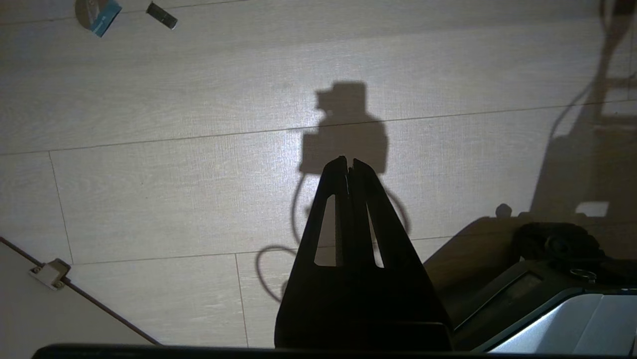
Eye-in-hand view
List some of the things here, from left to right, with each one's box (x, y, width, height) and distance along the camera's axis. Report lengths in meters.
- white panel: [0, 153, 72, 110], 0.558 m
- white panel: [0, 0, 605, 153], 0.507 m
- white panel: [0, 243, 150, 116], 0.589 m
- metal clip: [29, 258, 41, 33], 0.574 m
- white panel: [69, 255, 177, 92], 0.573 m
- small black rectangular object: [146, 1, 31, 28], 0.496 m

